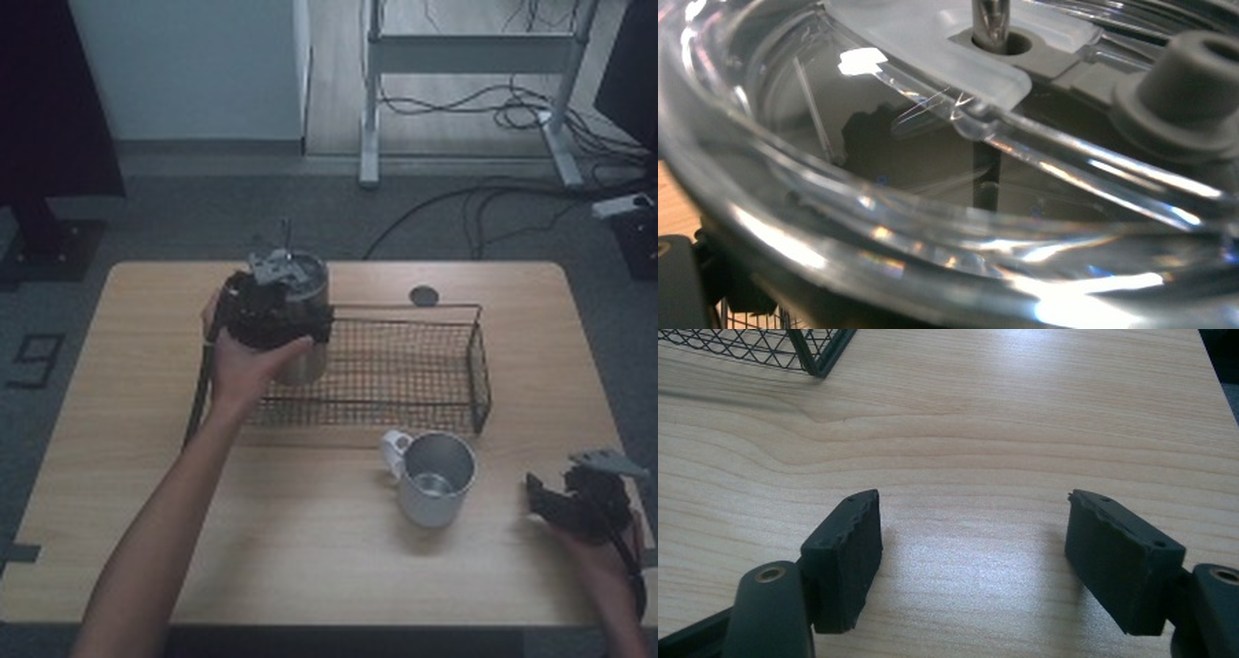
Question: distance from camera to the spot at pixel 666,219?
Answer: About 279 millimeters

